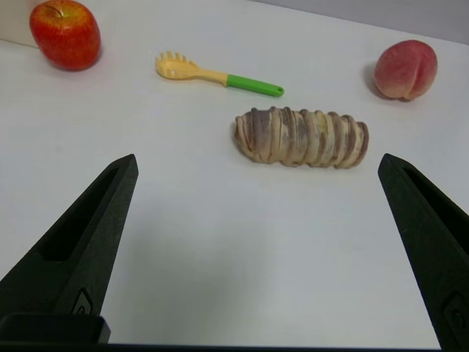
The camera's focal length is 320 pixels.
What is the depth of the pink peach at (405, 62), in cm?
38.9
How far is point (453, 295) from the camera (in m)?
0.08
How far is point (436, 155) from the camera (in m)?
0.39
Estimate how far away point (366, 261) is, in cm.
31.2
